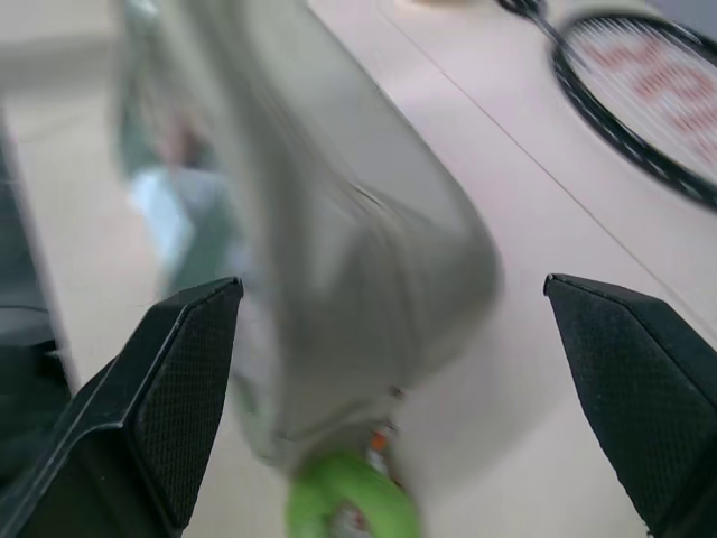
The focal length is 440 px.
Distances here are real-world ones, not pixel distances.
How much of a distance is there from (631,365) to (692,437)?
0.014 meters

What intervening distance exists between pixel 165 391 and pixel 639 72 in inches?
22.93

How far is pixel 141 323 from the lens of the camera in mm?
74

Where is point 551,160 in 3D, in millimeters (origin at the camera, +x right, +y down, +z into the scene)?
(179, -97, 398)

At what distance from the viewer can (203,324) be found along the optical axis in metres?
0.080

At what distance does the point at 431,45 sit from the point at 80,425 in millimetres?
516

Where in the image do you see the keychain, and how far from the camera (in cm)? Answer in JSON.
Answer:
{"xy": [346, 502], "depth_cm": 20.2}

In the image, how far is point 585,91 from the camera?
0.450m

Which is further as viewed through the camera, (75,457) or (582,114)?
(582,114)

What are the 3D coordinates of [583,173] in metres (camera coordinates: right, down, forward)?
(0.205, -0.085, 0.393)

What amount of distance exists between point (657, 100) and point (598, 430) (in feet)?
1.643

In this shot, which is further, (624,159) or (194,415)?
(624,159)

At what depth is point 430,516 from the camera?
0.215 metres

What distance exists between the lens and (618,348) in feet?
0.250

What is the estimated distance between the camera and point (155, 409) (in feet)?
0.203

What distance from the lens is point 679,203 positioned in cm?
38.6

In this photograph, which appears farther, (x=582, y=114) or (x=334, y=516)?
(x=582, y=114)

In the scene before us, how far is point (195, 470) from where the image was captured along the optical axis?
2.92 inches
